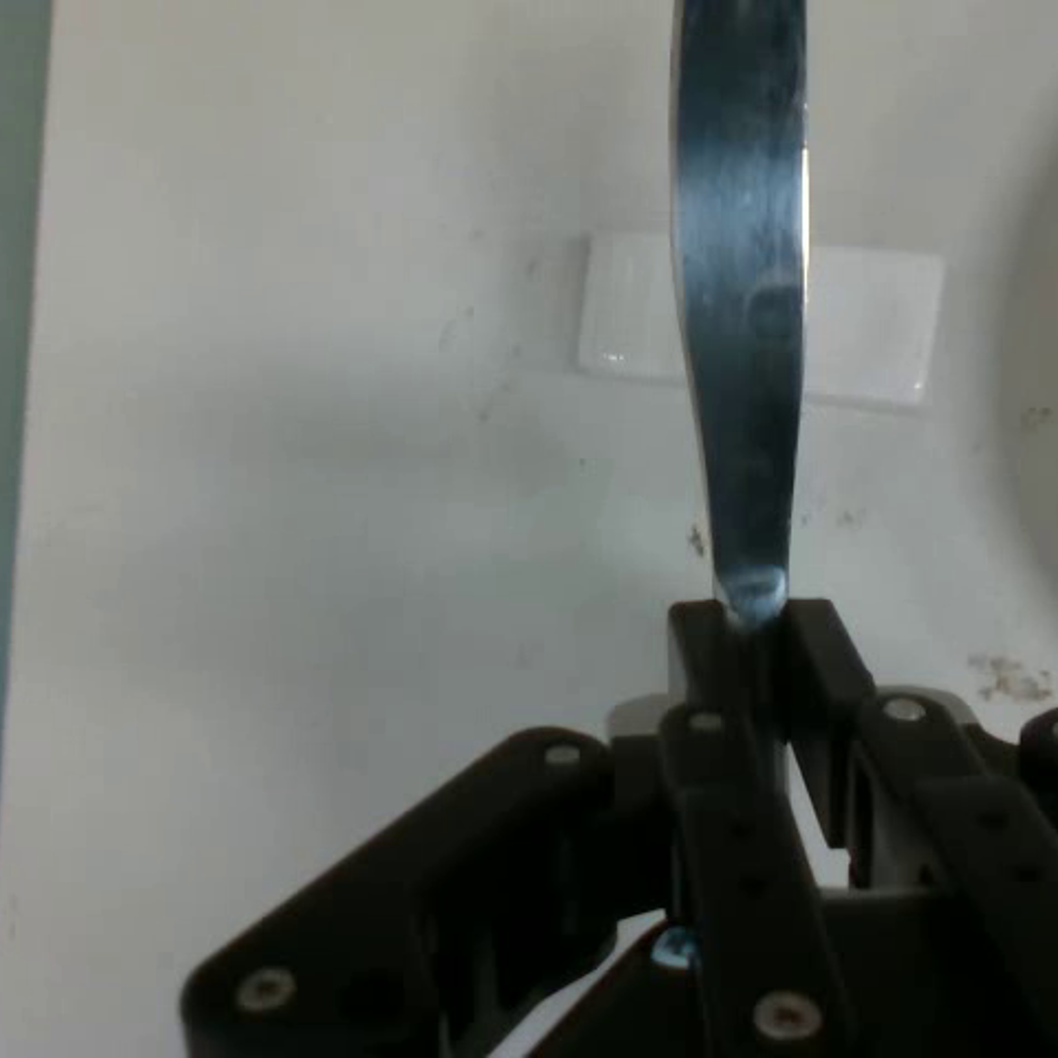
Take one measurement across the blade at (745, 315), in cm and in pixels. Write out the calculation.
True size ≈ 1.6 cm
Opposite edges: (682, 315), (803, 315)
Size in pixels = 803 - 682 = 121 px
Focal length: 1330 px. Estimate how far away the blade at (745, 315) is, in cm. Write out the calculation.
Distance from the camera = focal length · true size / size in pixels = 1330 · 1.6 / 121 = 17.6 cm
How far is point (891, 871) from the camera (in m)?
0.14
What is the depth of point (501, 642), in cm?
30.9
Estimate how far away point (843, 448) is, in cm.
29.0
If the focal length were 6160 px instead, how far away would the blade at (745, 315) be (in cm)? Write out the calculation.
Distance from the camera = focal length · true size / size in pixels = 6160 · 1.6 / 121 = 81.5 cm
